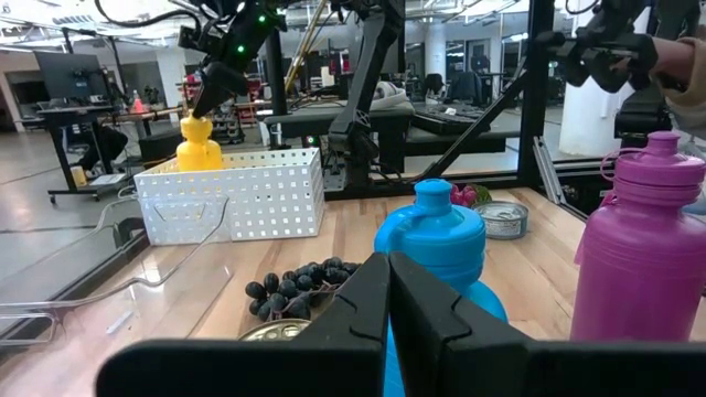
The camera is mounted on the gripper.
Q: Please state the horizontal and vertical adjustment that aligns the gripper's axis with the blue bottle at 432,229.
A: 3.2 cm right and 2.8 cm down
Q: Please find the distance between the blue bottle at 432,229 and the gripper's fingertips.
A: Approx. 9.7 cm
